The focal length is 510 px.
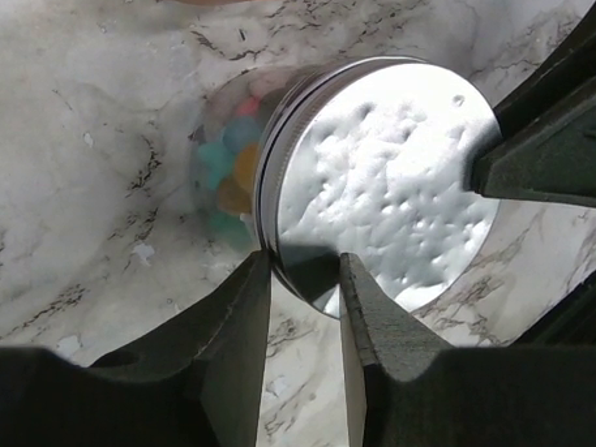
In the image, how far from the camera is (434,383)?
0.038 metres

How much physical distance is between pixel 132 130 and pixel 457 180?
109 mm

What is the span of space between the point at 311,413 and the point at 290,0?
19.2 cm

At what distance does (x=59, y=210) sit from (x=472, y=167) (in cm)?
13.3

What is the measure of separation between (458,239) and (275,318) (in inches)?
3.82

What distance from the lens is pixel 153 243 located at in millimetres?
189

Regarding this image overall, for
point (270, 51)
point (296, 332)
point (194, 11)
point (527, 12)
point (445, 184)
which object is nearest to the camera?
point (445, 184)

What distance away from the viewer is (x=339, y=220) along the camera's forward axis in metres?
0.145

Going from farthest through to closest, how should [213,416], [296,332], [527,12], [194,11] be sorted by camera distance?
1. [527,12]
2. [296,332]
3. [194,11]
4. [213,416]

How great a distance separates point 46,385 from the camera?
0.039 meters

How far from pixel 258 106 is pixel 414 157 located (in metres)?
0.055

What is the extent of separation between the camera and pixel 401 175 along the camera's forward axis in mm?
149

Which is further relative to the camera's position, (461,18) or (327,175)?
(461,18)

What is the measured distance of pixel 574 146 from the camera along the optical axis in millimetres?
152

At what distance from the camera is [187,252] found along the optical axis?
0.649ft

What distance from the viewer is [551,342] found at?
39.2 cm

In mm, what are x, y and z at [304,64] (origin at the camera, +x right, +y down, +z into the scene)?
(3, -66, 209)

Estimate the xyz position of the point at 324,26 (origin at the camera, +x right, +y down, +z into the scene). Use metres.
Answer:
(0.011, -0.082, 0.210)

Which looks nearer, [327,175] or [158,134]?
[327,175]

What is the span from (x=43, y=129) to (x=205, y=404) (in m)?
0.122

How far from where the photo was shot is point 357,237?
15.0cm

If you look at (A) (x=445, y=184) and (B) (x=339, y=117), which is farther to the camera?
(A) (x=445, y=184)

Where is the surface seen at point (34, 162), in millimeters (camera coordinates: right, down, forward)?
(-81, -19, 161)
